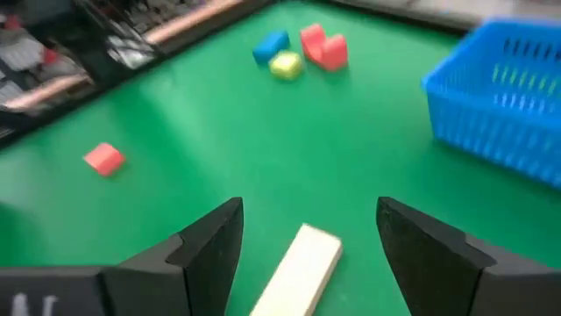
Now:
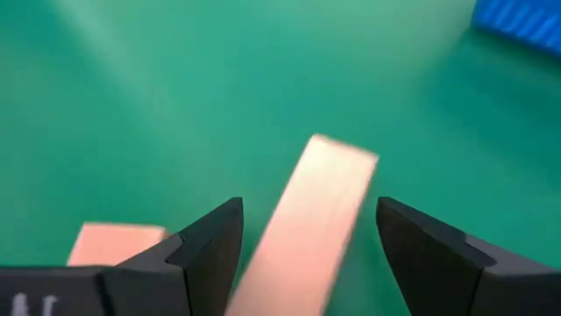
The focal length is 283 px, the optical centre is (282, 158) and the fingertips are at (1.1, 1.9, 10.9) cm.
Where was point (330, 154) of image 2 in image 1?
[313, 235]
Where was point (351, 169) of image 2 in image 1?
[324, 247]
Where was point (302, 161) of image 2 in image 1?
[295, 240]
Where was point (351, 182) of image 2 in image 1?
[324, 255]
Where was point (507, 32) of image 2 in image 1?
[456, 144]
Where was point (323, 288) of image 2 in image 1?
out of view
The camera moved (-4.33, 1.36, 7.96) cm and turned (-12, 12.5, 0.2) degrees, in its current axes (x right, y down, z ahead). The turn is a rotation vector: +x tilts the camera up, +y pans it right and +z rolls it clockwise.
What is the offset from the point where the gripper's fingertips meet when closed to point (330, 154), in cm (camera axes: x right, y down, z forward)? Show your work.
Match in image 1: (313, 235)
Lens distortion: small
With the camera's turn undone = (313, 235) rotated by (12, -12.5, -0.2) degrees = (251, 174)
Disparity in x = 251 - 330 = -79 px
Pixels from centre = 251 - 282 = -31 px
Depth = (focal length × move right - pixels from centre × move ahead) / disparity = (283 × (-4.33) - (-31) × 7.96) / (-79) = (-1225.39 - (-246.76)) / (-79) = -978.63 / (-79) = 12.4 cm
Right of the camera = (x - centre x) × depth / focal length = (330 - 282) × 12.4 / 283 = 2.1 cm
Down from the camera = (y - centre y) × depth / focal length = (154 - 158) × 12.4 / 283 = -0.2 cm
From the fingertips = (right, down, depth) - fingertips = (2.1, -0.2, 12.4) - (1.1, 1.9, 10.9) = (1.0, -2.1, 1.5) cm
Between the fingers? no
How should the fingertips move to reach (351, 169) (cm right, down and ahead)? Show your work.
Match in image 1: (324, 247)
Lens distortion: small
With the camera's turn undone = (324, 247) rotated by (12, -12.5, -0.2) degrees = (261, 184)
Disparity in x = 261 - 351 = -90 px
Pixels from centre = 261 - 282 = -21 px
Depth = (focal length × move right - pixels from centre × move ahead) / disparity = (283 × (-4.33) - (-21) × 7.96) / (-90) = (-1225.39 - (-167.16)) / (-90) = -1058.23 / (-90) = 11.8 cm
Right of the camera = (x - centre x) × depth / focal length = (351 - 282) × 11.8 / 283 = 2.9 cm
Down from the camera = (y - centre y) × depth / focal length = (169 - 158) × 11.8 / 283 = 0.5 cm
From the fingertips = (right, down, depth) - fingertips = (2.9, 0.5, 11.8) - (1.1, 1.9, 10.9) = (1.8, -1.4, 0.9) cm
Between the fingers? maybe
